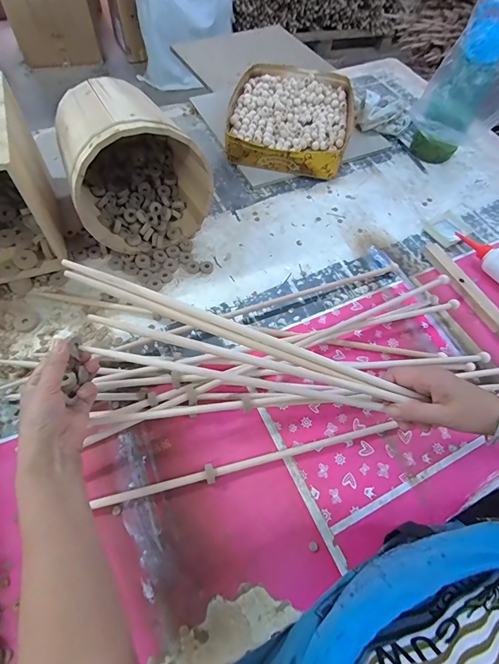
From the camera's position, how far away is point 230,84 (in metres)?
1.341

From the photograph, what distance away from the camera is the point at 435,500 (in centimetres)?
46.8

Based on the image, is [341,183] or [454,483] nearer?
[454,483]

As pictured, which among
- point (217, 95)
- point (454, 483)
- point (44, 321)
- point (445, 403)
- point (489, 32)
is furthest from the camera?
point (217, 95)

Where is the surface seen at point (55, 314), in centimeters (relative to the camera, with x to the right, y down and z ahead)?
(-33.0, -3.0, 57.8)

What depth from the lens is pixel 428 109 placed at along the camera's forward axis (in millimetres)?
774

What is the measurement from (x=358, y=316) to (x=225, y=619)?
470mm

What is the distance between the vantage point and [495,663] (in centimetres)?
18.5

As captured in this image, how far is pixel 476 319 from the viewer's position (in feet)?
2.021

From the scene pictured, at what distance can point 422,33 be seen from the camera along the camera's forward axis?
1265 millimetres

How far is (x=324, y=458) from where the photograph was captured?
1.601ft

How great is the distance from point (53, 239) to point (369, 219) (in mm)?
616

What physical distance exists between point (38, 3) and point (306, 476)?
2501mm

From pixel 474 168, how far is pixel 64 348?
97.2 centimetres

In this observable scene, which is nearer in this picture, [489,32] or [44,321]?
[44,321]

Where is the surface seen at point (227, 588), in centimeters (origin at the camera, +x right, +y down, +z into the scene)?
(-2.6, 30.7, 40.4)

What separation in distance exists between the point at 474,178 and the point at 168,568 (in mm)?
1000

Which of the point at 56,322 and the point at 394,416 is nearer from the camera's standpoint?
the point at 394,416

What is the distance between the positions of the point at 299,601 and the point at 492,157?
1046mm

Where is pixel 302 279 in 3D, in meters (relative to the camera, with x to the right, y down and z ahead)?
(0.101, -0.100, 0.648)

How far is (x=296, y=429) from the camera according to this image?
0.507m

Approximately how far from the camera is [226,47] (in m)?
1.347

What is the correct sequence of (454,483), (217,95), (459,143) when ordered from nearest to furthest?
(454,483), (459,143), (217,95)
